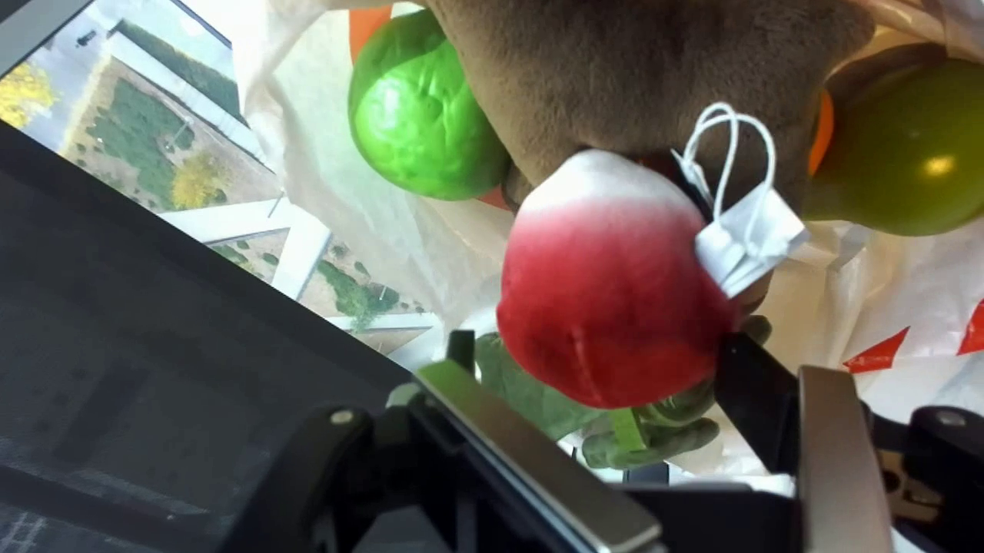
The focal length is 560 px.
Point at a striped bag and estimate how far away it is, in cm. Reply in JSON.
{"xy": [930, 285], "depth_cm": 26.1}
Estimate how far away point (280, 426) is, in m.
0.883
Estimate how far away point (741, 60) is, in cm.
14.8
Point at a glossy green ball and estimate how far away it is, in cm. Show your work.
Pixel: (427, 107)
Endpoints: (373, 34), (457, 201)
Span in pixels = √((457 − 373)² + (201 − 34)²) = 187 px
Real span ≈ 6.7 cm
Depth = focal length × real span ÷ span in pixels = 560 × 6.7 ÷ 187 = 20.1 cm
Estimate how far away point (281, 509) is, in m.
0.083
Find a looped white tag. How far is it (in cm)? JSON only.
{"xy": [750, 241], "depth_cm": 13.5}
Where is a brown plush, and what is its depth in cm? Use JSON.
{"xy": [653, 69], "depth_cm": 15.2}
